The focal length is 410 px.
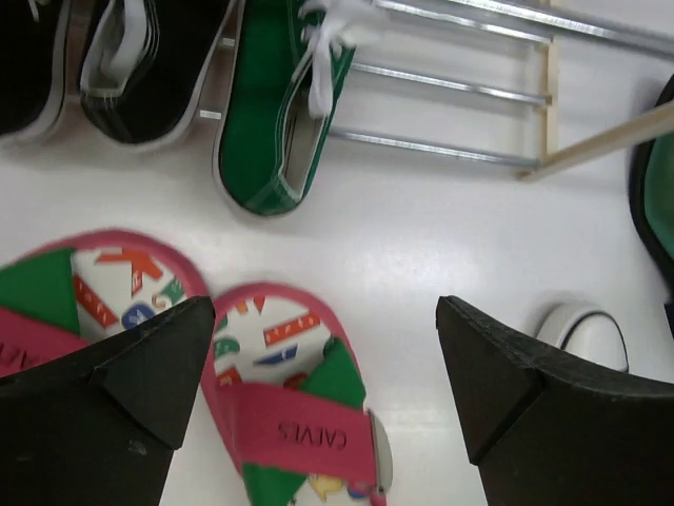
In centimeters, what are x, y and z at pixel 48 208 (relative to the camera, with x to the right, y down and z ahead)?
(-20.9, -3.6, 29.3)

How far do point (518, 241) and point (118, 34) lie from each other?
34.0 centimetres

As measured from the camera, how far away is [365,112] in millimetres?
351

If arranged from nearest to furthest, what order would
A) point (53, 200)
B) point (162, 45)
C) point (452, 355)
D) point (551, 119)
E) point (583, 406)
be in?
point (583, 406), point (452, 355), point (162, 45), point (53, 200), point (551, 119)

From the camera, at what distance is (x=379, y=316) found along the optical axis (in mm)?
342

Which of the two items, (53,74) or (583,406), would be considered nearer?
(583,406)

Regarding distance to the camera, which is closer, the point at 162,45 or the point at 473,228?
the point at 162,45

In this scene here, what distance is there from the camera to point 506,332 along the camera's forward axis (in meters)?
0.104

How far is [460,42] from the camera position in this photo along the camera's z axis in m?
0.376

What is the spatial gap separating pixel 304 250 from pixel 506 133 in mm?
218

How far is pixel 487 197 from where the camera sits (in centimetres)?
37.1

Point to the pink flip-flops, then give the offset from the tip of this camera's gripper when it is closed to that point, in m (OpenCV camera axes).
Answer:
(300,421), offset (-0.016, 0.076, 0.084)

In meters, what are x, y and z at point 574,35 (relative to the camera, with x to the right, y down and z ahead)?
(0.224, -0.214, 0.390)

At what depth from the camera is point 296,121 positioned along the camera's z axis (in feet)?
0.800

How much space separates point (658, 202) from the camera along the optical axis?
38.5 centimetres

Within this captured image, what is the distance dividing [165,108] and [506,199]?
0.949 feet

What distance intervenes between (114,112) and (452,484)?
1.205 feet

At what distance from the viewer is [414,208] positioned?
0.355m
